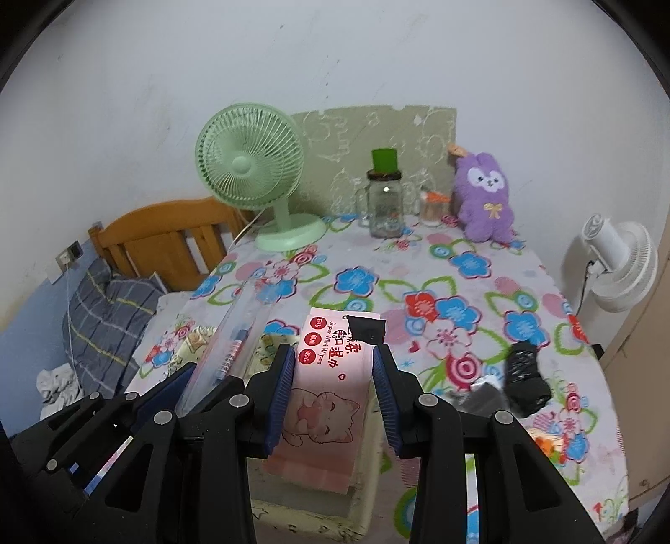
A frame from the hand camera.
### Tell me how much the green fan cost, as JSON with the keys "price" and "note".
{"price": null, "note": "The photo doesn't show what the fan cost."}

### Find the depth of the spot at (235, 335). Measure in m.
0.144

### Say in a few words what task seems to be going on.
Picking up or placing a pink soft pack.

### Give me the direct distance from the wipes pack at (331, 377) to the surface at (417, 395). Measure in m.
0.044

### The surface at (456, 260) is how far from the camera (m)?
0.444

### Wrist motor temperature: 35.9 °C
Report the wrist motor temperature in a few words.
35.9 °C

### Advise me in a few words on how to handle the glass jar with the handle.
Grip gently and keep it upright.

